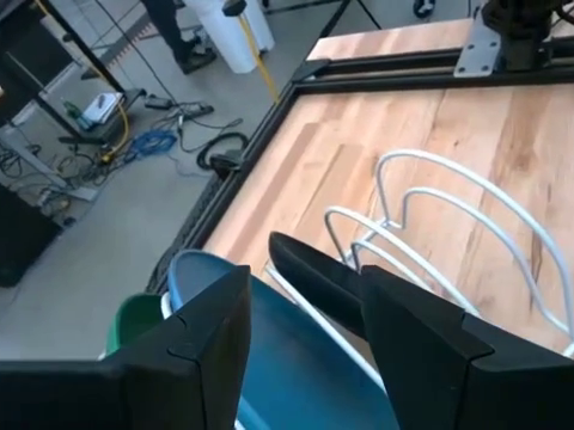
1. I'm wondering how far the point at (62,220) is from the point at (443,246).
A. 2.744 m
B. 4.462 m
A
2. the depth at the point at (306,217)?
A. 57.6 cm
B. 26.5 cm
A
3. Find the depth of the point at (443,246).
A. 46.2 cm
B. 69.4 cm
A
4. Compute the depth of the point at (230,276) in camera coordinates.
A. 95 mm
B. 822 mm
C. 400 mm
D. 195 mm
A
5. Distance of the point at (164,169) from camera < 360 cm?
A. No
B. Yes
B
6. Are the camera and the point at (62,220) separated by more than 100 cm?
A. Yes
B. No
A
